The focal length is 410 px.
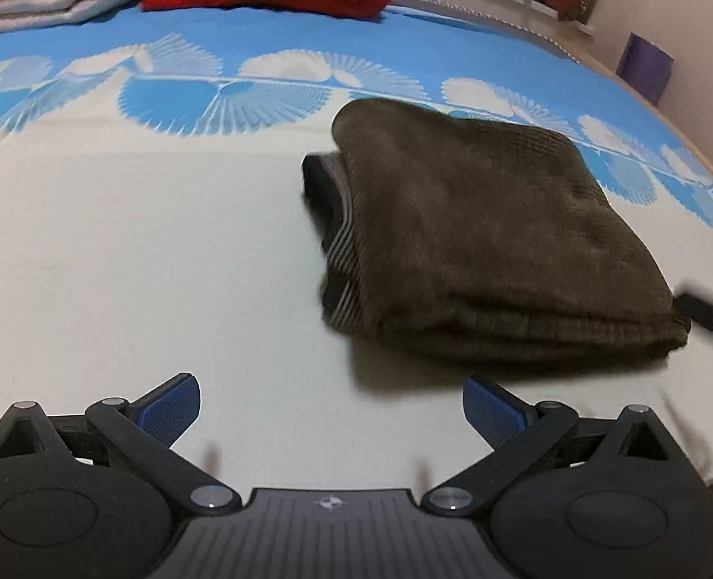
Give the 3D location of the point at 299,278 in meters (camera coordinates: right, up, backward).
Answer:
(-0.039, 0.008, -0.281)

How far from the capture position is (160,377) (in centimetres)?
21.1

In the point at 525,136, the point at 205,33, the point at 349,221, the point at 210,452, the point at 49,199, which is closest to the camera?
the point at 210,452

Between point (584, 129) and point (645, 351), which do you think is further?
point (584, 129)

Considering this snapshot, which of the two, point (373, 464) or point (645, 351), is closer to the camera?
point (373, 464)

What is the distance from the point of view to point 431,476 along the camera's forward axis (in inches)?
8.27

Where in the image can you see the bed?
(99, 244)

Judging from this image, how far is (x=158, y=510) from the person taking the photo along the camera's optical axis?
54mm

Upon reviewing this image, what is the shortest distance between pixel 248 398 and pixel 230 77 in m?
0.445

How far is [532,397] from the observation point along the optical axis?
0.842 feet

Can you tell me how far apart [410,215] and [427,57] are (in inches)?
24.67

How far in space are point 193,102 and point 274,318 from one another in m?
0.319

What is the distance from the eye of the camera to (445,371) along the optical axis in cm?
25.6

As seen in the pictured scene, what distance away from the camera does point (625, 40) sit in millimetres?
1142

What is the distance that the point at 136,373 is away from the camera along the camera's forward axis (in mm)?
208

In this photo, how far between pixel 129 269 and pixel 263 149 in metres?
0.188

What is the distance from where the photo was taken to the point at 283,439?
0.207 meters

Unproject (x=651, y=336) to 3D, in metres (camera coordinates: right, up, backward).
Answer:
(0.227, -0.037, -0.252)
